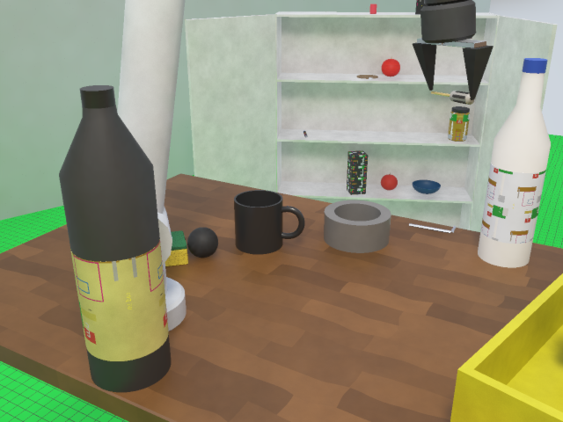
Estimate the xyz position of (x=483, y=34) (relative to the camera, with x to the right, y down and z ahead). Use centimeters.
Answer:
(86.6, -75.7, 242.3)

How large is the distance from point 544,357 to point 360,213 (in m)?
0.398

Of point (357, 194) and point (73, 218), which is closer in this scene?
point (73, 218)

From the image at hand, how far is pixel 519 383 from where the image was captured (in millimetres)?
603

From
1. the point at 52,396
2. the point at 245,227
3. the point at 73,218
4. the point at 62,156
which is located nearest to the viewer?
the point at 73,218

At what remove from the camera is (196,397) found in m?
0.588

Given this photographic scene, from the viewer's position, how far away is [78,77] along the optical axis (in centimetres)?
304.9

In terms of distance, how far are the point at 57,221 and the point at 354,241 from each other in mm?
2483

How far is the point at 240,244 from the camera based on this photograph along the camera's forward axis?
2.950 ft

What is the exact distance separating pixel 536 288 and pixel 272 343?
0.390 metres

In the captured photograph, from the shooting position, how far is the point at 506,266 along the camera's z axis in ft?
2.793

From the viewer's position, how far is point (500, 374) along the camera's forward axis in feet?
1.891

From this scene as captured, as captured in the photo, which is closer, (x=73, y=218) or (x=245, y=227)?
(x=73, y=218)

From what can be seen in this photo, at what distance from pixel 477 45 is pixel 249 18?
1708mm

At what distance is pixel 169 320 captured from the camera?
2.256ft

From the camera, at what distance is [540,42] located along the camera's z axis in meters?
1.893

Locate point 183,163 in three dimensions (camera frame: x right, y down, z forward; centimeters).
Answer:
(-63.0, -30.2, 362.8)

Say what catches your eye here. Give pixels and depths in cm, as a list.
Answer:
- screwdriver [457,97]: 69.5 cm
- mug [262,221]: 87.1 cm
